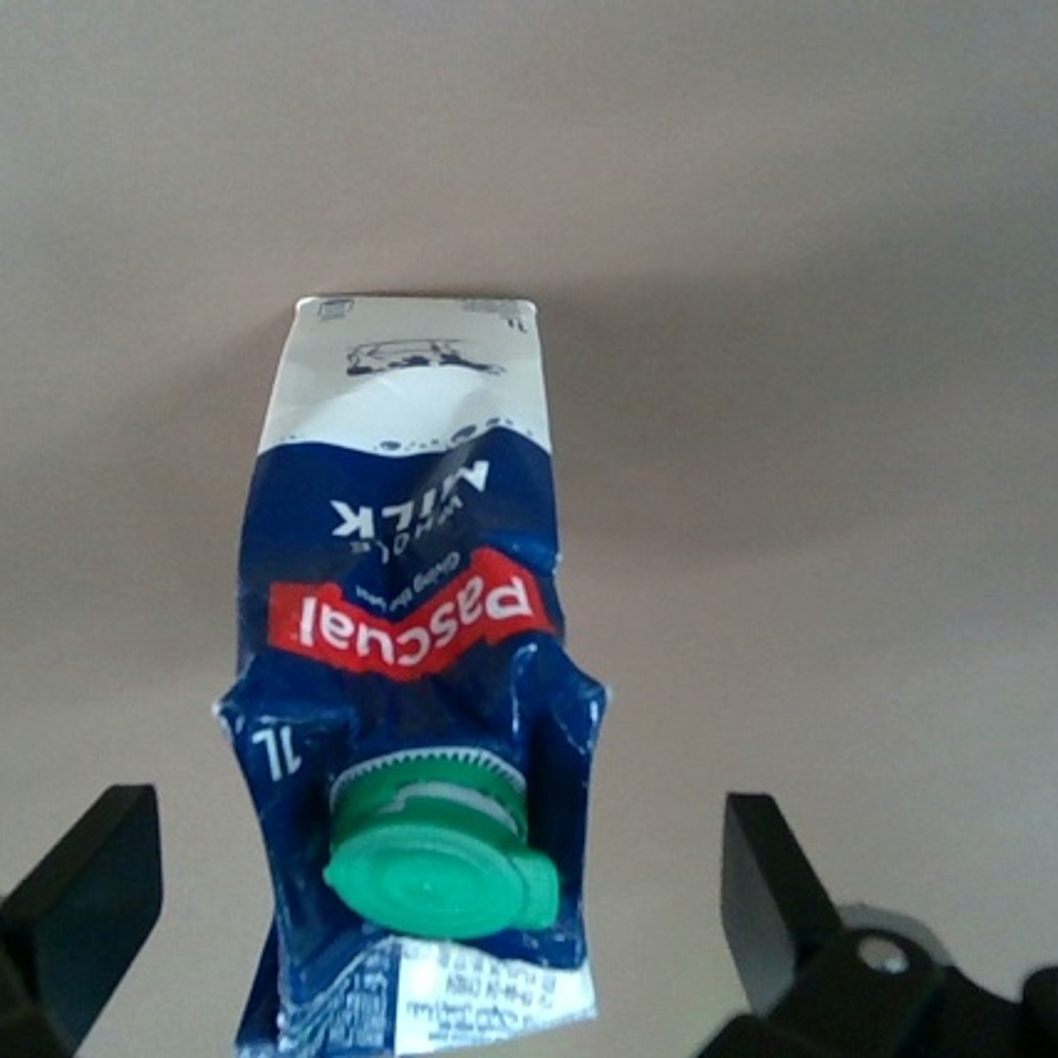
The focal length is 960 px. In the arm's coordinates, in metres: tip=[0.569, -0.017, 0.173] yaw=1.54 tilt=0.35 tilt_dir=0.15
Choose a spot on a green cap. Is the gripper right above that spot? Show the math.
Green cap: at (437, 853)
Going straight down, the gripper lands at: (450, 816)
Gap right in the picture ≈ -0.001 m
Gap up in the picture ≈ 0.015 m (as if seen from straight overhead; perspective puts the point's pixel below the landing spot)
Picture right, in the arm's axes = (cos(yaw), sin(yaw)) = (cos(1.54), sin(1.54)) = (0.031, 1.000)
Picture up, in the arm's axes = (-sin(yaw), cos(yaw)) = (-1.000, 0.031)
Move = gap right * picture right + gap up * picture up = -0.001 * (0.031, 1.000) + 0.015 * (-1.000, 0.031) = (-0.015, -0.001) m
New position = tip + move = (0.569, -0.017) + (-0.015, -0.001) = (0.554, -0.018) m
Distance to move = sqrt((-0.015)^2 + (-0.001)^2) = 0.015 m
Lined up (within 0.02 m)? 0.015 < 0.02, so yes
